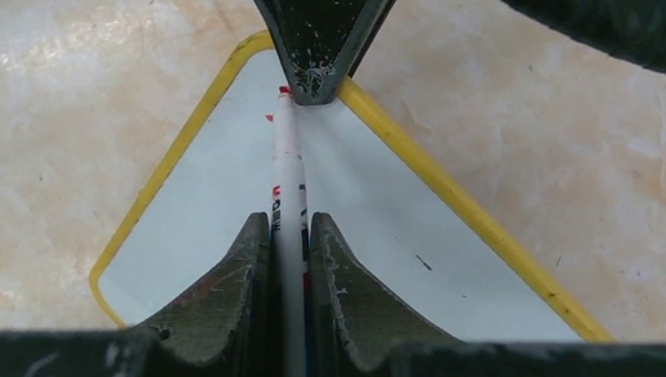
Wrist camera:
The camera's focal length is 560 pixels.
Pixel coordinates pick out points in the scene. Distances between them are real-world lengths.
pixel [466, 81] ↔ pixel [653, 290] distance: 18.5 centimeters.
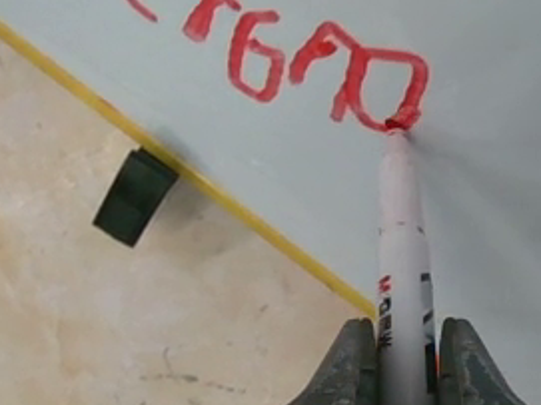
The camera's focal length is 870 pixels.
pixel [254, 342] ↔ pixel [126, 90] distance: 8.8 centimeters.
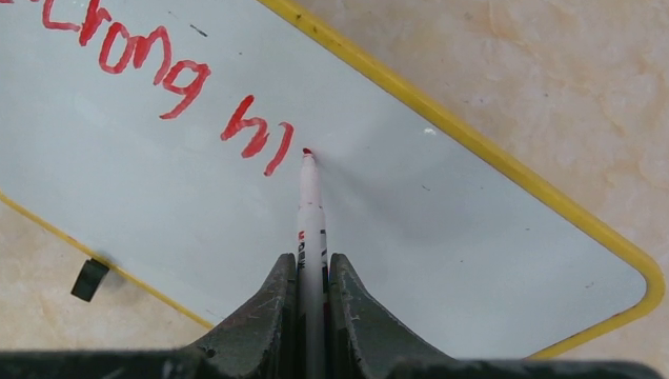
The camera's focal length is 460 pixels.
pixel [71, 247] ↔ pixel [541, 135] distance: 35.6 centimeters.
